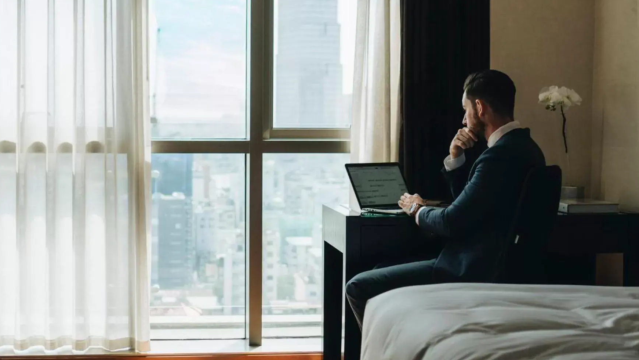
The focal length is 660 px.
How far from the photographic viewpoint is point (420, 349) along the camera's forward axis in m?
1.28

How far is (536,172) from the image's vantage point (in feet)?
6.85

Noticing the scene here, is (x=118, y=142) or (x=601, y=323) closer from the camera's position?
(x=601, y=323)

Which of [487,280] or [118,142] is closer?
[487,280]

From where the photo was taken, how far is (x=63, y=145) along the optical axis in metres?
2.93

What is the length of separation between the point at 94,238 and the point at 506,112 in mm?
1842

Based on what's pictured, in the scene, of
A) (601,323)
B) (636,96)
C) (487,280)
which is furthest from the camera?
(636,96)

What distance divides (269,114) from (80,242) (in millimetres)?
1050

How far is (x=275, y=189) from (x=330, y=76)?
2.00 ft

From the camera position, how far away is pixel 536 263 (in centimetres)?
217

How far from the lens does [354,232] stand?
8.24 ft

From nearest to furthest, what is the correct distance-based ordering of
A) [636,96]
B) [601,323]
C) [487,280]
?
[601,323], [487,280], [636,96]

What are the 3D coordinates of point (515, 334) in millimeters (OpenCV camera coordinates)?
(360, 283, 1224)

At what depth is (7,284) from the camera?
9.58ft

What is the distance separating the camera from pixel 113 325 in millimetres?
2974

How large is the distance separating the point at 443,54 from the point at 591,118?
2.67ft

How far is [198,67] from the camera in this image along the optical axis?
3.18 metres

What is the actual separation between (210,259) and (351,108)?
3.31 ft

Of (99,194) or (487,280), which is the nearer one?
(487,280)

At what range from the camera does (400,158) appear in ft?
9.97

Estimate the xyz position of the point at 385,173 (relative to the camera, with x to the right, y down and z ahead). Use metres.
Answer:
(0.27, -0.03, 2.78)

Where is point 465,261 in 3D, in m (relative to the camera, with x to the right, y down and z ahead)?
(0.49, 0.27, 2.23)

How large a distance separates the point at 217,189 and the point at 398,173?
0.93 metres
